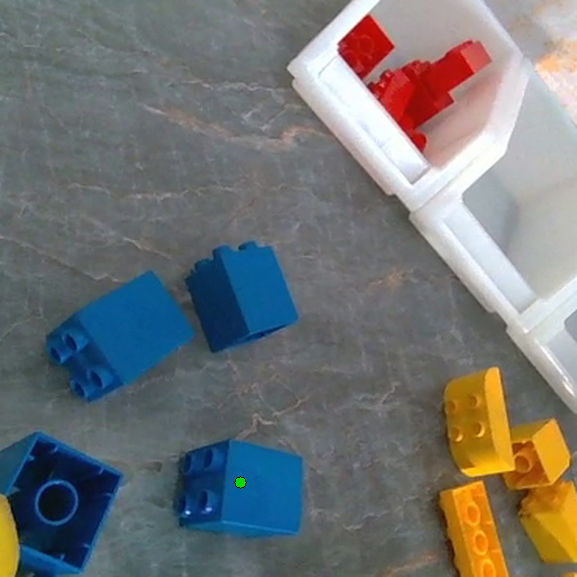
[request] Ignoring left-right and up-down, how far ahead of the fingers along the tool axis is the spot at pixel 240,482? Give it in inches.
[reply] around 4.5 inches
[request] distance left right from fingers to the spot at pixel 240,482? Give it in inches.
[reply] left by 1.1 inches
